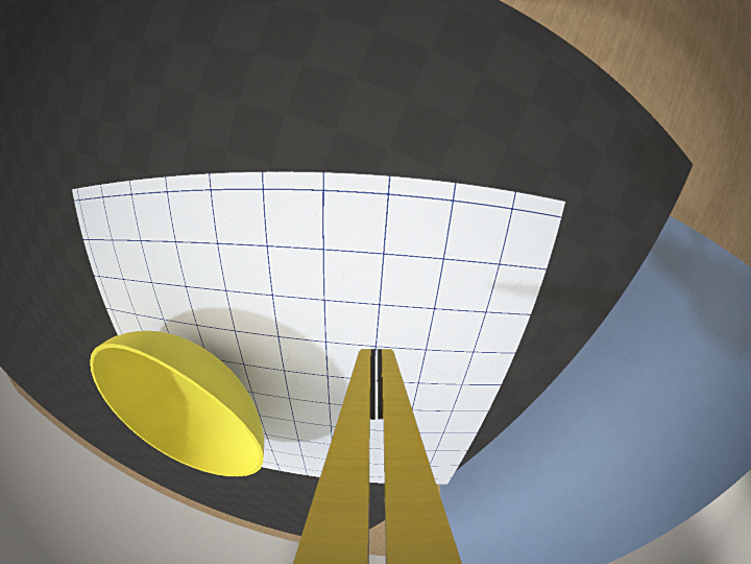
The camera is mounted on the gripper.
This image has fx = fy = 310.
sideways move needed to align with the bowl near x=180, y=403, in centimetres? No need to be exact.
18 centimetres left
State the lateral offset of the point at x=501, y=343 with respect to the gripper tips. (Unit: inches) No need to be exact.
3 inches right
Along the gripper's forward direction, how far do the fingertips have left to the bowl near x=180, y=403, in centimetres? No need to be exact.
Roughly 6 centimetres
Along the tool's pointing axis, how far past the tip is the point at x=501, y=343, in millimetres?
Roughly 56 millimetres
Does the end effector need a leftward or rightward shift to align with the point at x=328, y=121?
Left
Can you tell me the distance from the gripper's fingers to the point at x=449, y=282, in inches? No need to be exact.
Roughly 3 inches
